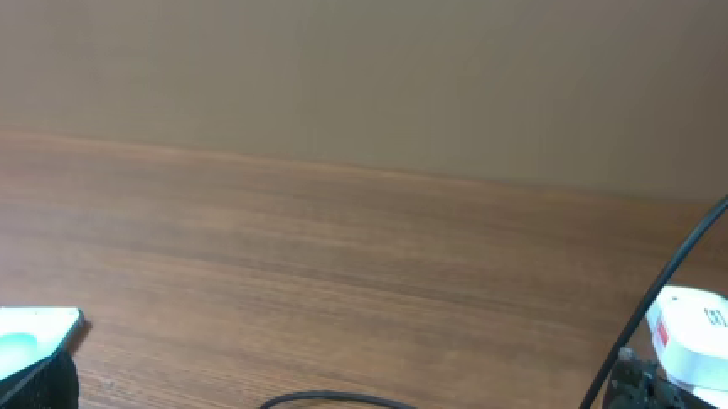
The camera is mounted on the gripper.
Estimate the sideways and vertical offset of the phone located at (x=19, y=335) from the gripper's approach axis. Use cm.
left: 21.7 cm and down: 17.1 cm
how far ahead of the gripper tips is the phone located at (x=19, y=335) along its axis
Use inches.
8.4 in
